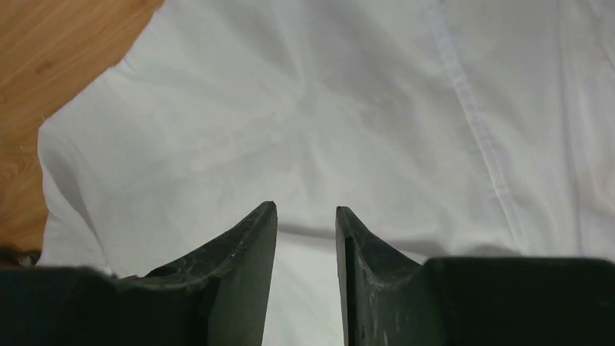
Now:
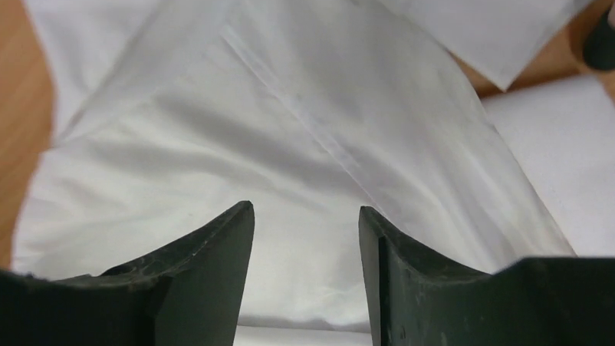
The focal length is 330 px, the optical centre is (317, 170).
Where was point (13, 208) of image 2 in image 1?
[63, 90]
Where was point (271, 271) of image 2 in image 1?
[332, 181]
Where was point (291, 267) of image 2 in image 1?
[355, 178]
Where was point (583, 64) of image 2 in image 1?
out of view
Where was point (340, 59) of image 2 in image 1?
out of view
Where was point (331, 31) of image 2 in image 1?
out of view
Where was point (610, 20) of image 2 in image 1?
out of view
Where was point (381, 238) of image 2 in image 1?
on the gripper
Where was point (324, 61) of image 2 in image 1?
out of view
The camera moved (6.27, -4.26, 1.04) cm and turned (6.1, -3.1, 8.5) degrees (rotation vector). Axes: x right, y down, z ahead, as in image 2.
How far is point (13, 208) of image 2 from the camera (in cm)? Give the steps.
Match in image 1: (63, 90)
Lens distortion: small
Without the rotation = (63, 90) rotated by (-6.1, 3.1, -8.5) degrees = (88, 163)
Disparity in x = 88 - 13 = 75 px
Pixels from centre = 88 - 317 = -229 px
Depth = (focal length * move right - pixels from centre * move ahead) / disparity = (330 * 6.27 - (-229) * 1.04) / 75 = (2069.1 - (-238.16)) / 75 = 2307.26 / 75 = 30.8 cm
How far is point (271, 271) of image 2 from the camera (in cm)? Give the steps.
Match in image 1: (332, 181)
Lens distortion: small
Without the rotation = (332, 181) rotated by (-6.1, 3.1, -8.5) degrees = (354, 213)
Disparity in x = 354 - 271 = 83 px
Pixels from centre = 354 - 317 = 37 px
Depth = (focal length * move right - pixels from centre * move ahead) / disparity = (330 * 6.27 - 37 * 1.04) / 83 = (2069.1 - 38.48) / 83 = 2030.62 / 83 = 24.5 cm
